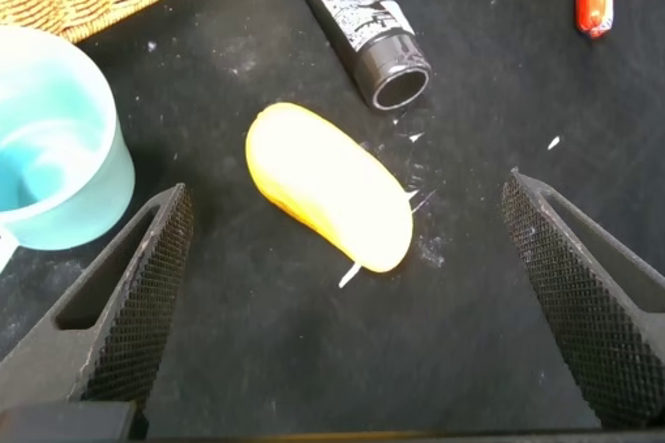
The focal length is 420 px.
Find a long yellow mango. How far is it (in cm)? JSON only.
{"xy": [316, 173], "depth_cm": 23.6}
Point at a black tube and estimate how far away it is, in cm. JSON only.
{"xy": [351, 0], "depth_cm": 29.9}
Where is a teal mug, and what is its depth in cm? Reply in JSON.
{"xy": [21, 173], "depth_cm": 23.6}
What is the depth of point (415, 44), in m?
0.282
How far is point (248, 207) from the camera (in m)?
0.267
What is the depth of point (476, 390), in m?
0.272
